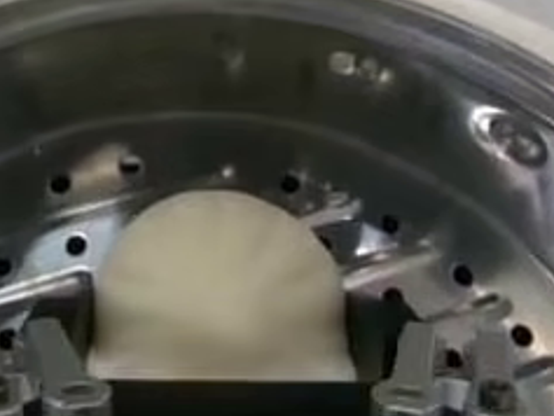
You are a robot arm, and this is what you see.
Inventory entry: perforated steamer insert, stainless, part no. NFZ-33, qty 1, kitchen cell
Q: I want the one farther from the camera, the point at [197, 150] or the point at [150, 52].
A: The point at [197, 150]
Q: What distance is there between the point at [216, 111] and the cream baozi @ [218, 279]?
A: 2.4 inches
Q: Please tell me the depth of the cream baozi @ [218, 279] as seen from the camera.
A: 9.2 inches
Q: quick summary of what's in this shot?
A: A smooth, pale bun-like dome sits between the gripper's parts, in front of a shiny metal pot with a perforated tray, like a steamer.
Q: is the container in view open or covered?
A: It's open, with no lid over the part we can see.
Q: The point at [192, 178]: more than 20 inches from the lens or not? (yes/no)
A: No
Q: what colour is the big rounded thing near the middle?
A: cream / off-white
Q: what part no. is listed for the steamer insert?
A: The listed part number is NFZ-33.
